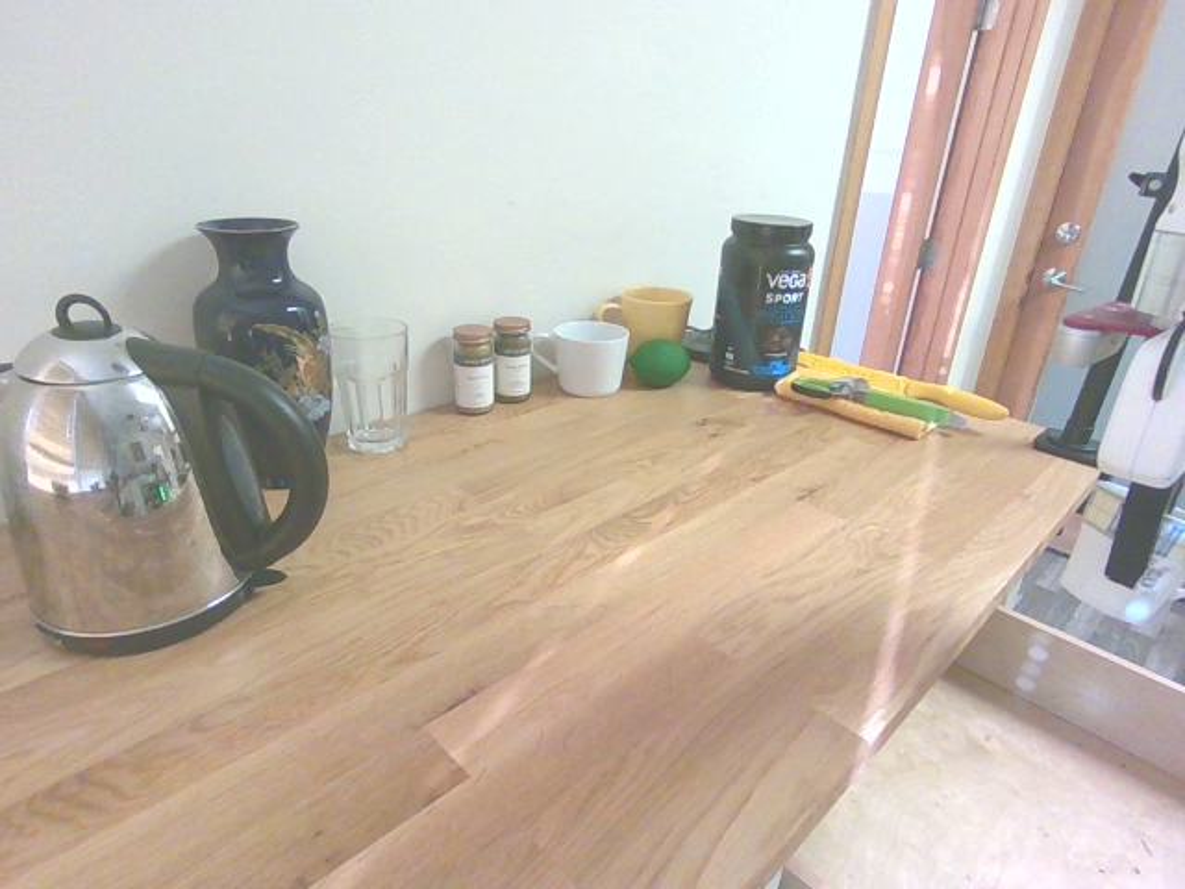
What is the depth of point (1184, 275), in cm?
39.0
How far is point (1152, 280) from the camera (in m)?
0.41
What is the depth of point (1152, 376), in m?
0.37
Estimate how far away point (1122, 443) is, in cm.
38.0
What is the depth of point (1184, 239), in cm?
38.9
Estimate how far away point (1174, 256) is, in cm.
39.5
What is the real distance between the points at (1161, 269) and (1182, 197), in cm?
3.9
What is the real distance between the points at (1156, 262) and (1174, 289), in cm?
2.2
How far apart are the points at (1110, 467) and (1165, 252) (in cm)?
12.7
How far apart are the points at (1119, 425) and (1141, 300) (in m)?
0.09
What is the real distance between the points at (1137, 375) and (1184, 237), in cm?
9.3
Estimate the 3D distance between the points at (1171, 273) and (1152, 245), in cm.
2.5
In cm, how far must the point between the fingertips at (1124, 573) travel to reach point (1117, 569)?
1.0
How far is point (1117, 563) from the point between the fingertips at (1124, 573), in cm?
1.3
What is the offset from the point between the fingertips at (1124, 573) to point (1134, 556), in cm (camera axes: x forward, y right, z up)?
-1.6, -0.6, 1.4
